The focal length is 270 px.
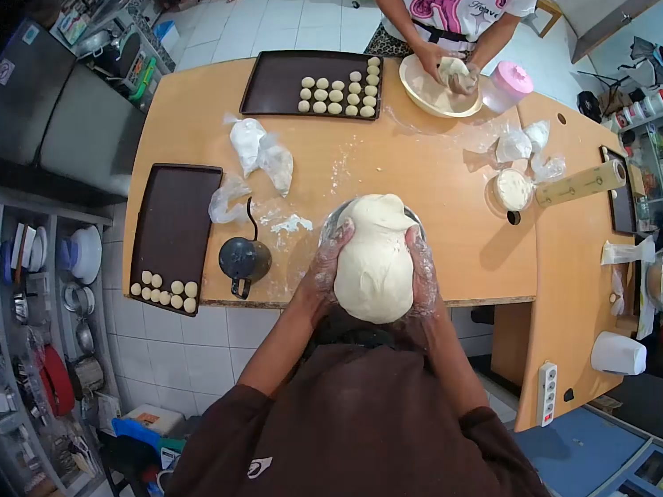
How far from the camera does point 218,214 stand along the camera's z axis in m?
0.581

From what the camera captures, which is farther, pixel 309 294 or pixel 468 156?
pixel 468 156

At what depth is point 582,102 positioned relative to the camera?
1415mm

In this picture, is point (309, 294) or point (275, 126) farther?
point (275, 126)

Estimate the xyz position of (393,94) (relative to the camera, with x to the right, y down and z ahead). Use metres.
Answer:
(0.158, -0.428, 0.656)

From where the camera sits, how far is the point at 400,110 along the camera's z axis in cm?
65.9

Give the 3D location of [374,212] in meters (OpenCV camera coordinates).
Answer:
(0.049, -0.042, 0.316)

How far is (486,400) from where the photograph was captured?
1.041 ft

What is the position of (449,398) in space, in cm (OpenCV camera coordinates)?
(16.6, 21.6, 32.3)

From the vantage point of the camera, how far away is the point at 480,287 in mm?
621

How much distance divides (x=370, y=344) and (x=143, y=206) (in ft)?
2.243

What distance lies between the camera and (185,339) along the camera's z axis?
51.60 inches

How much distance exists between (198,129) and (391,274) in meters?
0.631

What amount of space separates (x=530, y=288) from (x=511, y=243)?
0.472 ft

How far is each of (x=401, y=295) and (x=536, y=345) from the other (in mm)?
629

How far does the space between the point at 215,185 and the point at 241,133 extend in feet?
0.465

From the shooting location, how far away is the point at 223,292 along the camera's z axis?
62.2 cm

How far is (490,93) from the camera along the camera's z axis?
0.603 m

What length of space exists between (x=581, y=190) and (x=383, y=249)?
60.5cm

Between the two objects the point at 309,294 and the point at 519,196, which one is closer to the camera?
the point at 309,294

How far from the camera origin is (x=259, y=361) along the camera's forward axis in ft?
1.164
